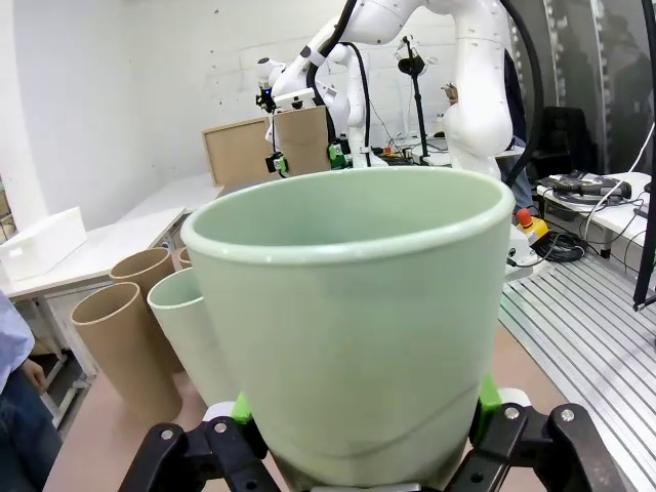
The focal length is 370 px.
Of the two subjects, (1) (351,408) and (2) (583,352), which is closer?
(1) (351,408)

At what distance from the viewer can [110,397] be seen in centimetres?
43.4

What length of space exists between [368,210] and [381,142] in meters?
2.952

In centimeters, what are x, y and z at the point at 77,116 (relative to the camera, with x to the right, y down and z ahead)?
(-160.5, -86.6, 184.9)

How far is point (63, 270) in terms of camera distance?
1.037 meters

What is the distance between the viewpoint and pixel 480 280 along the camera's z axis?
0.066 metres

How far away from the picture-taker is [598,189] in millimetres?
906

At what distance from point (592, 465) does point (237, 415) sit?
0.326 ft

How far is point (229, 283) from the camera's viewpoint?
0.065m

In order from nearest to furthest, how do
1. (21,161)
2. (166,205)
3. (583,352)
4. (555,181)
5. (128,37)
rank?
(583,352)
(555,181)
(21,161)
(166,205)
(128,37)

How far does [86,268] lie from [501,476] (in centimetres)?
124.0

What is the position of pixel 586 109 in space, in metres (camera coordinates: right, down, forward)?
(2.358, -1.326, 2.659)

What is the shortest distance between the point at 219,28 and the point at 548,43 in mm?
3156

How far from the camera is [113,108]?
233.1cm

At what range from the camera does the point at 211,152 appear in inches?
87.19

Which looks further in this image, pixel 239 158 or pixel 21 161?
pixel 239 158

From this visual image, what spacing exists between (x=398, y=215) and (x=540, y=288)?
2.548ft

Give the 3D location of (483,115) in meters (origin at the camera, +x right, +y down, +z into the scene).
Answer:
(0.298, -0.269, 0.650)

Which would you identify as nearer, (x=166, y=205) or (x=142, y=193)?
(x=166, y=205)

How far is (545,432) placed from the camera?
3.20 inches

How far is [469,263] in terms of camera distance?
0.063 m

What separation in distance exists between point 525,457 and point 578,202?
108.0 cm

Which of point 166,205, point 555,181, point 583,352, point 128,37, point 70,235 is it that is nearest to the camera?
point 583,352
